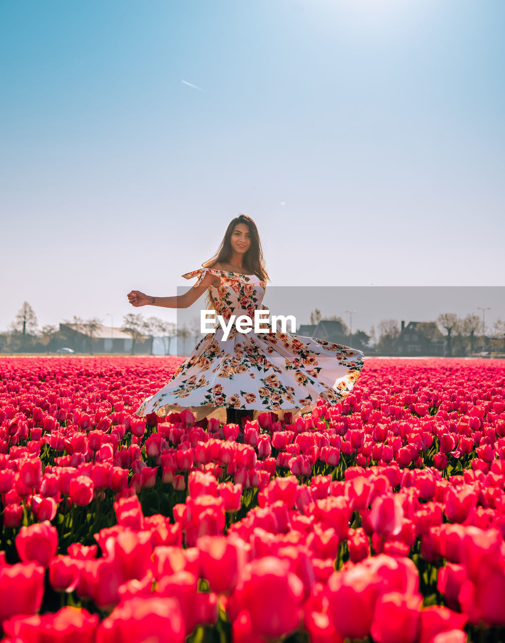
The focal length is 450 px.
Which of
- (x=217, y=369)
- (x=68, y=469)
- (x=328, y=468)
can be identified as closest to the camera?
(x=68, y=469)

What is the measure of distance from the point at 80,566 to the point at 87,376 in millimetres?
8022

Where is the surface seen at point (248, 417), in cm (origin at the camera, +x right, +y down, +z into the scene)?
(-4, 98, 456)

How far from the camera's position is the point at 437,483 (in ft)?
6.56

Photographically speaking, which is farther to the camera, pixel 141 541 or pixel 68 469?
pixel 68 469

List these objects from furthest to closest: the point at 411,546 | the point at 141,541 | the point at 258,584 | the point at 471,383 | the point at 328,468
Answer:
the point at 471,383
the point at 328,468
the point at 411,546
the point at 141,541
the point at 258,584

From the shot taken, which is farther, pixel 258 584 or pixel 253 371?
pixel 253 371

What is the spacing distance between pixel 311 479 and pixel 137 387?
4616mm

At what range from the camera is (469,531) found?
1167 mm

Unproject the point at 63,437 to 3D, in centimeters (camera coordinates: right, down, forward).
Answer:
(-130, 80, 307)

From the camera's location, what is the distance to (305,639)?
3.50 feet

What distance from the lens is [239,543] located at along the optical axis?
104 centimetres

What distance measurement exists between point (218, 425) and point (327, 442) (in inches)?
38.0

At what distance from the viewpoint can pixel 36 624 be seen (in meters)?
0.86

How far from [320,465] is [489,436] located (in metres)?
1.44

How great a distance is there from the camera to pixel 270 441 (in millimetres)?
3408

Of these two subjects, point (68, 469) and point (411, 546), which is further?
point (68, 469)

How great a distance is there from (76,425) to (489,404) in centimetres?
467

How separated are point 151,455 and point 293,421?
166cm

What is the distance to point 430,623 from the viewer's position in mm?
914

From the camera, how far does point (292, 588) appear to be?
34.1 inches

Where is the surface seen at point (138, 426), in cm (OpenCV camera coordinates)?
(-88, 82, 345)

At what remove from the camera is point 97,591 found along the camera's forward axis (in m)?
1.09
